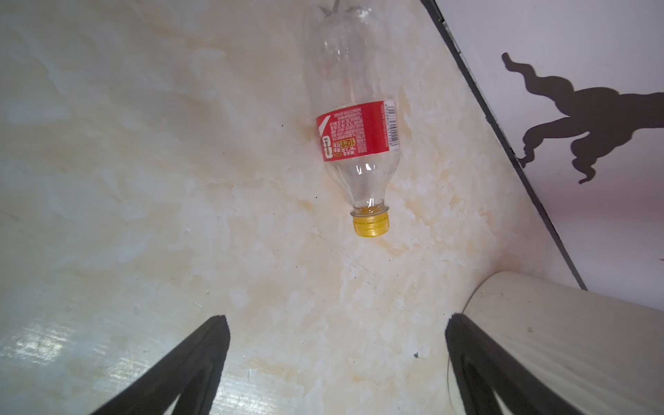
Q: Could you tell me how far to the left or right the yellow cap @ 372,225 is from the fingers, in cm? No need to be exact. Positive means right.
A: 3
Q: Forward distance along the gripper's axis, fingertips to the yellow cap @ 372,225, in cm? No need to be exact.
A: 9
